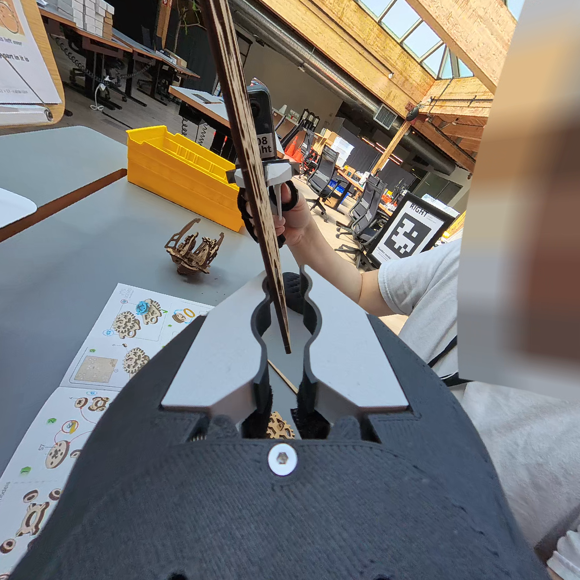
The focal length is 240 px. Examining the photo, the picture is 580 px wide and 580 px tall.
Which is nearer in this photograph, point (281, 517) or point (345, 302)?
point (281, 517)

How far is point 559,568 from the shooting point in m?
0.218

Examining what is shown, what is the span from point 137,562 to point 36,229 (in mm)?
456

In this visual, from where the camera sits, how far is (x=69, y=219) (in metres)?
0.378

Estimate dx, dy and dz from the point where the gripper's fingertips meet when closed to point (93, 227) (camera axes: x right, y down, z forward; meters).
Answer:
(-0.314, -0.085, 0.237)

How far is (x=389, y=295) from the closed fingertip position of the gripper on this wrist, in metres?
0.398

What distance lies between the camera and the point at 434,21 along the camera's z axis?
10.734ft

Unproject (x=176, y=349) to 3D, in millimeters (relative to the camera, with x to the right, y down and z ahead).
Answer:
(-38, 20, 81)

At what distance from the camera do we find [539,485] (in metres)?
0.252

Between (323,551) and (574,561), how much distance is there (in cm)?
35.7

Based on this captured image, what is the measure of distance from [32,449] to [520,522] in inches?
18.34

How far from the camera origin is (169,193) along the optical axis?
0.565 meters

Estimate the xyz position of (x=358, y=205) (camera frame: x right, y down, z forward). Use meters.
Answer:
(1.047, -1.282, 3.707)

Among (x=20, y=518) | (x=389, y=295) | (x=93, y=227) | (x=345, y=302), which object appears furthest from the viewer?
(x=389, y=295)

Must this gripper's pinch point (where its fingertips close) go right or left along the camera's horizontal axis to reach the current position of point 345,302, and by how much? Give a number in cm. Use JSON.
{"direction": "right", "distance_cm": 2.4}

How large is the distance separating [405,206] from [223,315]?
108.8 centimetres

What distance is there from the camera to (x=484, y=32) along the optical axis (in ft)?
11.032

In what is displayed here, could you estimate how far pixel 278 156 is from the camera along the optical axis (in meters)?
1.664

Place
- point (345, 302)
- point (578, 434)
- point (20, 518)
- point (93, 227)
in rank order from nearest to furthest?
point (345, 302) < point (20, 518) < point (578, 434) < point (93, 227)

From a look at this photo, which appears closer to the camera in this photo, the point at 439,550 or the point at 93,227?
the point at 439,550

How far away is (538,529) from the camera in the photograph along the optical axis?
25.3 cm

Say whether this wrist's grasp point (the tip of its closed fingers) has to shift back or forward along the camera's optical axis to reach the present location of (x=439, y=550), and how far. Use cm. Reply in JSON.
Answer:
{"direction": "back", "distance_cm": 11.4}

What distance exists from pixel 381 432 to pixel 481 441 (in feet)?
0.075

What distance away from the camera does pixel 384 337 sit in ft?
0.278

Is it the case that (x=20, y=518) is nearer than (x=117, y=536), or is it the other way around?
(x=117, y=536)

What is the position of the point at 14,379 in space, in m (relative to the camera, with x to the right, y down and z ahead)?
(-0.238, 0.077, 0.210)

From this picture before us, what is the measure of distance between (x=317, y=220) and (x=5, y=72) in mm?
4111
